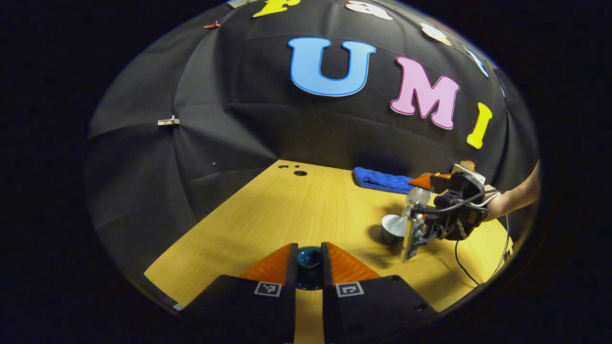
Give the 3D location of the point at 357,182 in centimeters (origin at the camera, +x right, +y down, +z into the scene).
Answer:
(19.2, 3.3, 60.4)

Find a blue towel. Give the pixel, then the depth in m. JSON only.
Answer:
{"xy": [382, 180], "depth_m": 0.619}

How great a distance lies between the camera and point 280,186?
1.668 feet

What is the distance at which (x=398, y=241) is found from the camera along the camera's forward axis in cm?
26.7

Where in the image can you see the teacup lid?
[309,258]

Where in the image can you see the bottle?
(416, 197)

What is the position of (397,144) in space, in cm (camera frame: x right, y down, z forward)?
(38.5, -15.6, 58.8)

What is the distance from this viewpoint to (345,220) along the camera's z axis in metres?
0.363

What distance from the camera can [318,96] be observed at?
0.528 meters

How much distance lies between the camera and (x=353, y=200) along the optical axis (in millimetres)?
468

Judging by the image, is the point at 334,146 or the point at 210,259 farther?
the point at 334,146

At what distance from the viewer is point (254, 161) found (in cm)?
73.0

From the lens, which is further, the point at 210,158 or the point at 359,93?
the point at 210,158

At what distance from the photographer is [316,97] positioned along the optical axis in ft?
1.738

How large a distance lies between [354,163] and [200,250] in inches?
26.66

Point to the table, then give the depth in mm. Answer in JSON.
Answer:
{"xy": [286, 210], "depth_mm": 377}

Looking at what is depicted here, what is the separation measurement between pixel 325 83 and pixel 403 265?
25.99 inches

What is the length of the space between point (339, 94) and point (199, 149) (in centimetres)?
62.7

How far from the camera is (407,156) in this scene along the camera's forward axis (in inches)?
24.01

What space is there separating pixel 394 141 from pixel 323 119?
1.059 ft

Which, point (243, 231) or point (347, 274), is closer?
point (347, 274)
